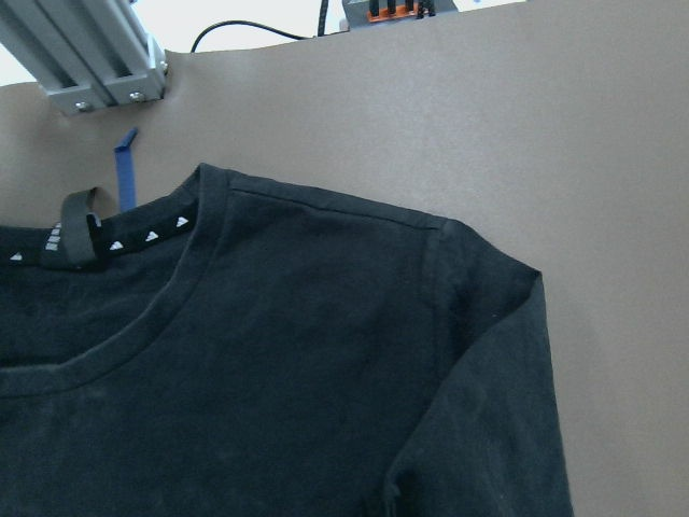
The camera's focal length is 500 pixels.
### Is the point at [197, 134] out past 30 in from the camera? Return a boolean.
False

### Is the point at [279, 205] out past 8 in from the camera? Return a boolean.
True

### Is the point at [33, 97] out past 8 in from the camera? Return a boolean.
True

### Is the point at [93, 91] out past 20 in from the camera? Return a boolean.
False

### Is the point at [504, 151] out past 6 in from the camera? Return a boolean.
True

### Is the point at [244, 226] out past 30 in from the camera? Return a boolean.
False

